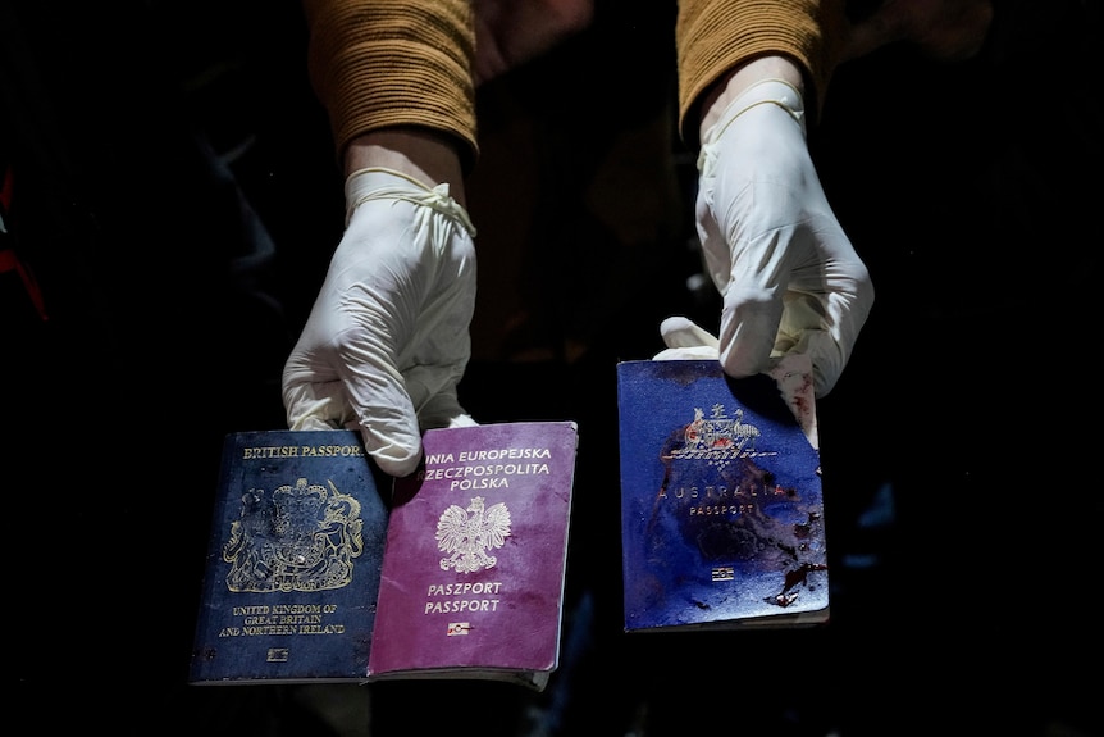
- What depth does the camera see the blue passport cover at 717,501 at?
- 70.5 centimetres.
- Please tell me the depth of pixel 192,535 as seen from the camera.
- 84.8 centimetres.
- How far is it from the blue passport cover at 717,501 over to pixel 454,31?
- 29.4 centimetres.
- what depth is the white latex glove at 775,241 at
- 73.4 centimetres.
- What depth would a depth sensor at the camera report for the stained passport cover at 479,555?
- 70.9 centimetres.
